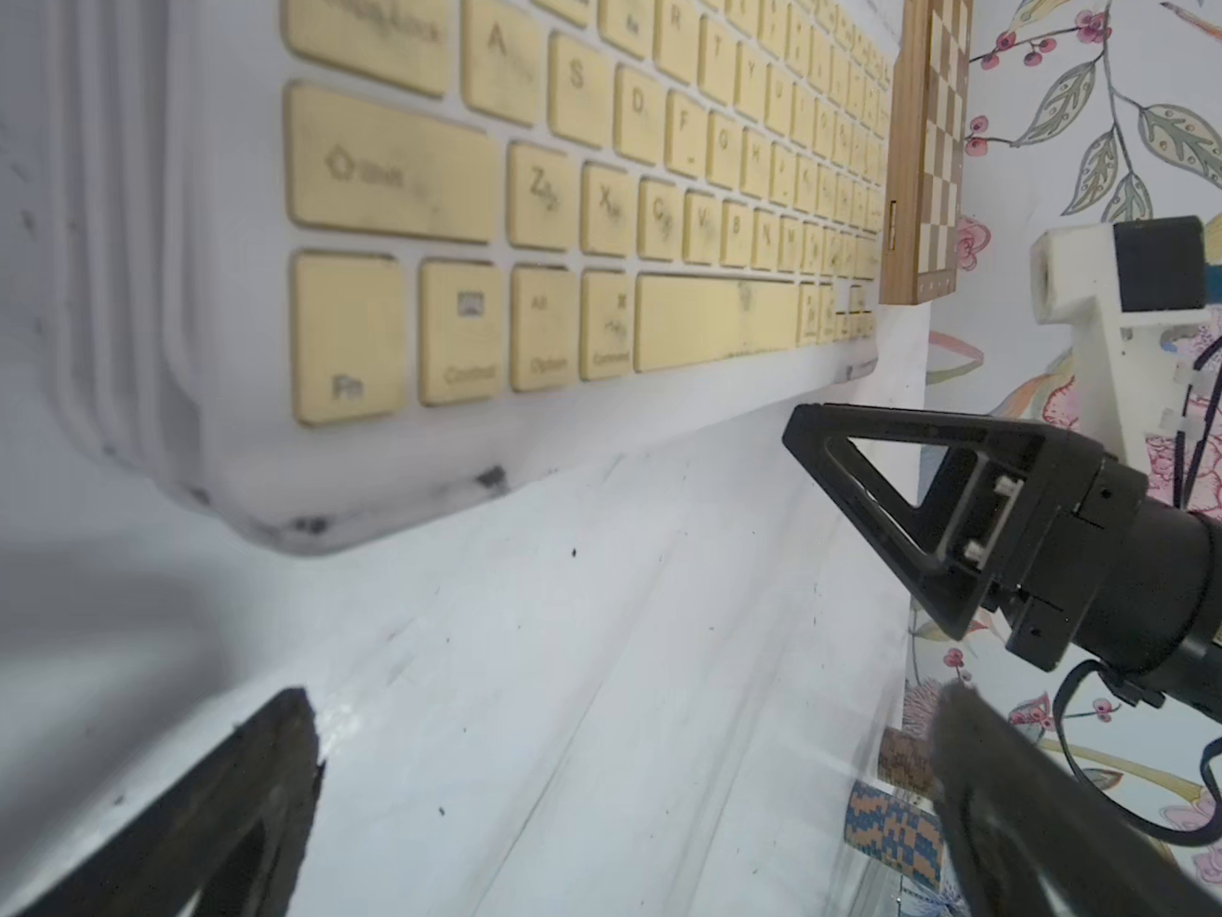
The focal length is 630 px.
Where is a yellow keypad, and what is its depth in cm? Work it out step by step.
Position in the image: (352, 316)
Endpoints: (350, 256), (350, 418)
Size in pixels = 418 - 256 = 162 px
Physical size ~ 1.8 cm
Depth = focal length * physical size / size in pixels = 630 * 1.8 / 162 = 7.0 cm
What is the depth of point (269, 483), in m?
0.067
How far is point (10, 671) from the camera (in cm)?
7.8
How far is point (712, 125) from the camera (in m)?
0.132
